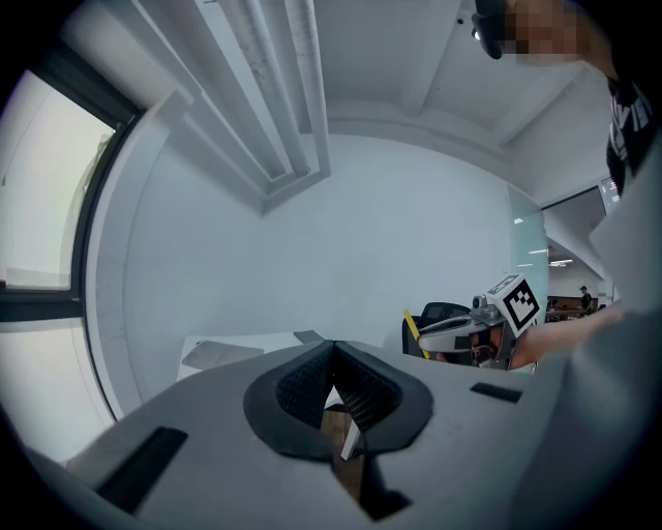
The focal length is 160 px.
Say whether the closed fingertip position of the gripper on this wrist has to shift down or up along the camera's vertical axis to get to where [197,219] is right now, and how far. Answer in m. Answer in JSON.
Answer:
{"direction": "up", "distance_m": 0.277}

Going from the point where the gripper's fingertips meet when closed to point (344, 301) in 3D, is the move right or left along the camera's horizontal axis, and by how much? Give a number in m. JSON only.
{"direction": "right", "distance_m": 0.086}

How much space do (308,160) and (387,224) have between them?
912mm

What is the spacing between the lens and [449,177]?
115.8 centimetres

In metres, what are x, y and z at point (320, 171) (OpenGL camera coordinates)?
(-0.106, 0.816, -1.251)

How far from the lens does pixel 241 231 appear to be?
39.86 inches

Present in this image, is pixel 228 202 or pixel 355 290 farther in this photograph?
pixel 355 290

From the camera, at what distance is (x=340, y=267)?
1.155 m

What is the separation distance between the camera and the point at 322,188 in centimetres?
123.2

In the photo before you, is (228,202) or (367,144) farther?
(367,144)

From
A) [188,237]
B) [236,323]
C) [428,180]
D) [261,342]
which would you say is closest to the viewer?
[188,237]

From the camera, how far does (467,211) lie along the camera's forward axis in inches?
43.89

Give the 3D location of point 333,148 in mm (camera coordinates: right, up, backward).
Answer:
(13, 1087, -1271)

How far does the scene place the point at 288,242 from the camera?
3.962 feet

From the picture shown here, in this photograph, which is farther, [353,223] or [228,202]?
[353,223]

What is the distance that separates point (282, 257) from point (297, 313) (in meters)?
0.450

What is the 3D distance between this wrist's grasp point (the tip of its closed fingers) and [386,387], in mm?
57

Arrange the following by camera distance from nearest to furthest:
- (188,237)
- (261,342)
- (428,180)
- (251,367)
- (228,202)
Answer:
1. (251,367)
2. (188,237)
3. (261,342)
4. (228,202)
5. (428,180)

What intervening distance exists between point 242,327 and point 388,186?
1.661m

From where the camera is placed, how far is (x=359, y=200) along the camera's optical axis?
1.197 metres

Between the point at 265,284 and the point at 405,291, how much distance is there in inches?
43.02

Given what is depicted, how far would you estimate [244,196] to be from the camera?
0.983m

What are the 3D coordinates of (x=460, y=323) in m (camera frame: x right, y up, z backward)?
(0.217, -0.100, -0.211)

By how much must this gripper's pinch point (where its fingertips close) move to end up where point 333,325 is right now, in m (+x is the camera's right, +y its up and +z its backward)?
(0.002, -0.404, -1.005)

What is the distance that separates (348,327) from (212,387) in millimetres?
1155

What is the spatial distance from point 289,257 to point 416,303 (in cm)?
104.3

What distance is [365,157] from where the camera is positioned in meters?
1.236
